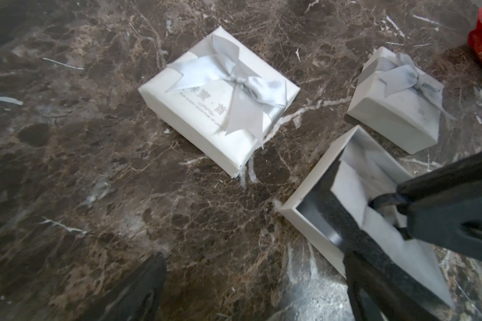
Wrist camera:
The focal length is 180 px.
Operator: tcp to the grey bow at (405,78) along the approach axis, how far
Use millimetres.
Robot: Something like 119 millimeters.
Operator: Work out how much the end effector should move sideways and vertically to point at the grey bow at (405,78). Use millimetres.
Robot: Move 141 millimeters to the right and 75 millimeters up to align with the grey bow at (405,78).
